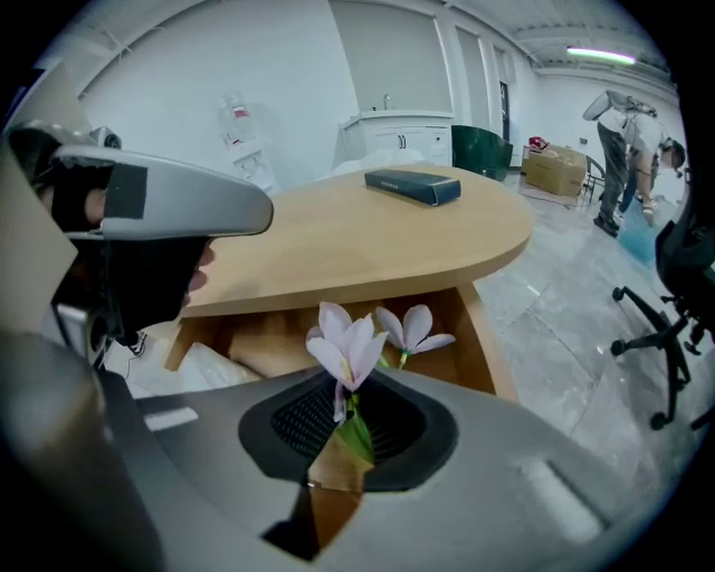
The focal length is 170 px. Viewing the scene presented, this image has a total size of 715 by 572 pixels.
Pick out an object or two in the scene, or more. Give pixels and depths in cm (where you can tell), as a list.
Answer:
- open wooden drawer [477, 342]: 9.9 cm
- artificial pink flower [353, 342]
- box [413, 184]: 16.4 cm

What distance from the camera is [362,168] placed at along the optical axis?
100.6cm

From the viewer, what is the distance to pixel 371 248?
11.8 centimetres

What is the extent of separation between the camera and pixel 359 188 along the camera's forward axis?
264 mm

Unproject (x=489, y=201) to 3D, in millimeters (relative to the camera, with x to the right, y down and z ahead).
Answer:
(151, -90, 144)

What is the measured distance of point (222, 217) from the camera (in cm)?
6.2

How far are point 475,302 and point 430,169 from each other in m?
0.335

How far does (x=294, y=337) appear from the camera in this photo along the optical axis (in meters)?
0.197

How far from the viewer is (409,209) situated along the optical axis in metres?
0.157

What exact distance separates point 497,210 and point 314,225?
7.46 inches

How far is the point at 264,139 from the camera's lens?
1110 mm

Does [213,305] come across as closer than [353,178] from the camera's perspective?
Yes

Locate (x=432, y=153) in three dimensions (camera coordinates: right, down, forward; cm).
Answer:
(74.7, -120.9, 125.3)

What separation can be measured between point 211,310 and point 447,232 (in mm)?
199

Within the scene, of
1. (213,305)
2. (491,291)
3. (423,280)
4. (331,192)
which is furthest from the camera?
(491,291)

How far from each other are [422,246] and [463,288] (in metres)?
0.055

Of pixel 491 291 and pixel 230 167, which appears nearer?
pixel 491 291

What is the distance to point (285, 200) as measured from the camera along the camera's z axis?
334 mm
